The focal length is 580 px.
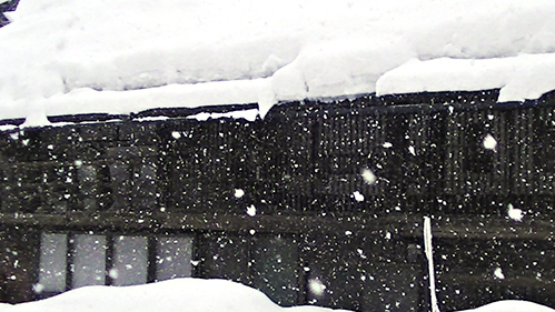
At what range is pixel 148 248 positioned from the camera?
920 cm

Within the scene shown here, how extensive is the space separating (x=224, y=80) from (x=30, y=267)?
15.8 feet

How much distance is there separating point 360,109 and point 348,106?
0.18 meters

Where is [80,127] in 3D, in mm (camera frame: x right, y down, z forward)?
(-3215, -478, 9753)

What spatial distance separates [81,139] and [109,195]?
1.09 m

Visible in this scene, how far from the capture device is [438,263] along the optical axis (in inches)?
299

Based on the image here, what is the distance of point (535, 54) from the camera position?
6.69 metres

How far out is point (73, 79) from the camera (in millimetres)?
9749

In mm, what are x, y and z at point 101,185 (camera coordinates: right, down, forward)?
(-2815, 480, 9560)

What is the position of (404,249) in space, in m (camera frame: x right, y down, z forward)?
(1.70, 1.25, 7.69)

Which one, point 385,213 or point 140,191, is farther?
point 140,191

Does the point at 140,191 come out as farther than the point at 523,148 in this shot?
Yes

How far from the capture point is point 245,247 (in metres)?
8.60

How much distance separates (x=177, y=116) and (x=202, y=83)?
0.63 meters

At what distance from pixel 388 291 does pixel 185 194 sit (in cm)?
335

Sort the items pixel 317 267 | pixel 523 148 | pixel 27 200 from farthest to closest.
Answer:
1. pixel 27 200
2. pixel 317 267
3. pixel 523 148

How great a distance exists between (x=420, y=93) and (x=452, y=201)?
147cm

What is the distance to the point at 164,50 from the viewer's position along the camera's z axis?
9190mm

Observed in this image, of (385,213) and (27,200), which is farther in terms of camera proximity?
(27,200)

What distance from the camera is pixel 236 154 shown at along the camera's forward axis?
855cm

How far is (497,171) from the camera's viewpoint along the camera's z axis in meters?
7.07

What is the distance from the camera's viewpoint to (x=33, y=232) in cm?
1023

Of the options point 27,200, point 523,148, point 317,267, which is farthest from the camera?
point 27,200
